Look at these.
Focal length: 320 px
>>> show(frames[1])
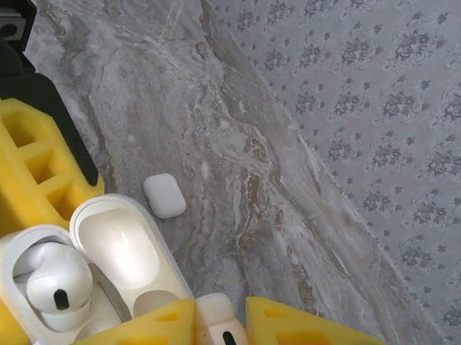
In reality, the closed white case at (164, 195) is 1.7 in wide.
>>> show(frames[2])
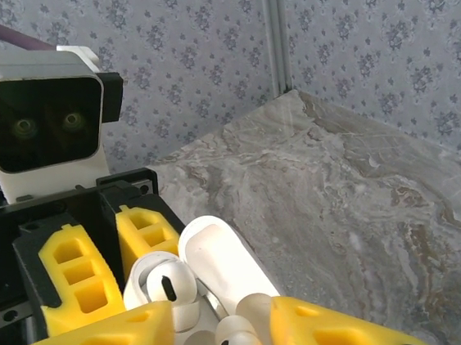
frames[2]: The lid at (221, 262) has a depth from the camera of 4.2 in.
